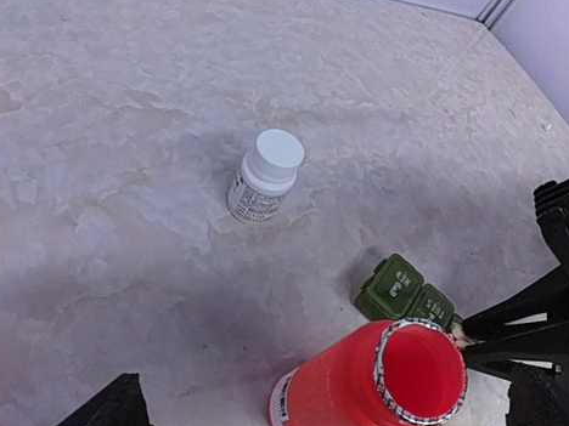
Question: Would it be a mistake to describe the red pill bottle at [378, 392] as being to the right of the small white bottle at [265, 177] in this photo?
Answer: no

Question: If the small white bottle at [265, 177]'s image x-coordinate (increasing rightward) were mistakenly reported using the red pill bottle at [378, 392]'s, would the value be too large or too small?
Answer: too large

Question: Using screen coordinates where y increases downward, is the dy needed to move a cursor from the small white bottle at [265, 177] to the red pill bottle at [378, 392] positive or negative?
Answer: positive

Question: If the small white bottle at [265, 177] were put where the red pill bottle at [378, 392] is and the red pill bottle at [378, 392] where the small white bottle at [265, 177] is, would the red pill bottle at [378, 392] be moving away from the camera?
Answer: yes

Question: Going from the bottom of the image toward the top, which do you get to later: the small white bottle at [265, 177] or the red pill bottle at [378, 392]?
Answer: the small white bottle

